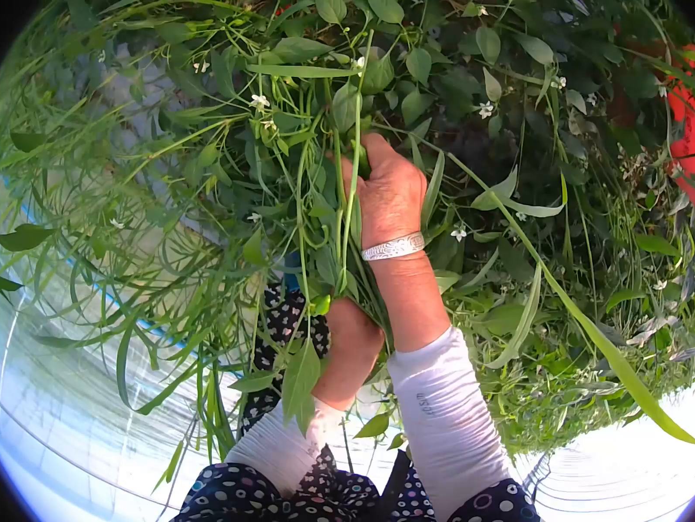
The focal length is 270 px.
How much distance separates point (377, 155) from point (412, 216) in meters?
0.059

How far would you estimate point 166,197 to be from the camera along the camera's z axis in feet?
1.602

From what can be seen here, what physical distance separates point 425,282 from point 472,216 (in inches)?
9.28

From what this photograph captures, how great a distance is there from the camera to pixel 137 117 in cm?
35.3

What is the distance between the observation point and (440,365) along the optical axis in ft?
0.633

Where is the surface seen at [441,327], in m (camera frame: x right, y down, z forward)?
(0.077, 0.055, 0.208)

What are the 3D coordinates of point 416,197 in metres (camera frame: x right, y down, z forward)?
(0.057, -0.053, 0.214)

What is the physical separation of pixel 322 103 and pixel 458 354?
25.9 cm

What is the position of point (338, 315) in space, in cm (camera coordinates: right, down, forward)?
(-0.9, 5.7, 27.6)

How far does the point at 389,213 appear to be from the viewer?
0.662 feet

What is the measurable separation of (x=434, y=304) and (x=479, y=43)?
9.52 inches

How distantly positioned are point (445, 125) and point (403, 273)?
13.16 inches

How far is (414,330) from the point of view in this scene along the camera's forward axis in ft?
0.676

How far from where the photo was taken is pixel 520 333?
13.6 cm

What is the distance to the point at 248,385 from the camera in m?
0.239

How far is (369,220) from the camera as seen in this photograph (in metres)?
0.205

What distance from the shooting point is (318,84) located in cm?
22.2
